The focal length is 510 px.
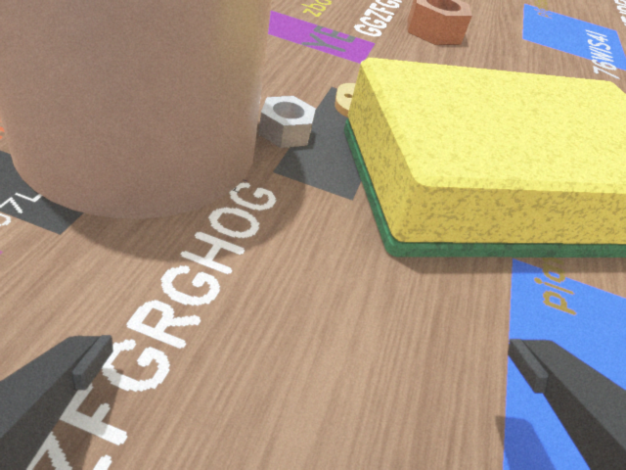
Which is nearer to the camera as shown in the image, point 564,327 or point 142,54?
point 142,54

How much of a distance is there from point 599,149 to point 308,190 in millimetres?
97

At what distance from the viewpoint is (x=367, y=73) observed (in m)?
0.180

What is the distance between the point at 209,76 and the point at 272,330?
0.222 feet

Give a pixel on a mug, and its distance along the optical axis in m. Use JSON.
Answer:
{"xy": [132, 100], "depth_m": 0.125}

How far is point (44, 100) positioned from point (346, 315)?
95 millimetres

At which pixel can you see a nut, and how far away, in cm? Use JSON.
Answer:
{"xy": [283, 127], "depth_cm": 18.5}

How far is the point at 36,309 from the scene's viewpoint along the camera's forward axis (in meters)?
0.125

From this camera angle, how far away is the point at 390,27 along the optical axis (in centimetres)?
29.5

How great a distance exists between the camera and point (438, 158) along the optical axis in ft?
0.480

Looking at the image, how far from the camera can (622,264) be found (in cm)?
17.8

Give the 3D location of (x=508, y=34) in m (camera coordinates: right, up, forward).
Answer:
(0.124, 0.127, 0.322)

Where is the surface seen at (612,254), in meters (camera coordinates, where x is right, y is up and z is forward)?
(0.105, -0.007, 0.177)

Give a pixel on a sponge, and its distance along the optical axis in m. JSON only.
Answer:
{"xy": [490, 161], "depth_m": 0.150}

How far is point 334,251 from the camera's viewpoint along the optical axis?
0.157 m

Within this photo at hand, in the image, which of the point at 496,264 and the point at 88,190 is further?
the point at 496,264

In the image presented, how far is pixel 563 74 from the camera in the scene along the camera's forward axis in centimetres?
29.1

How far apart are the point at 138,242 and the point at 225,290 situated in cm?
3.0

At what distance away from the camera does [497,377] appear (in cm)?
13.5

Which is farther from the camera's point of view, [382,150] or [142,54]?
[382,150]
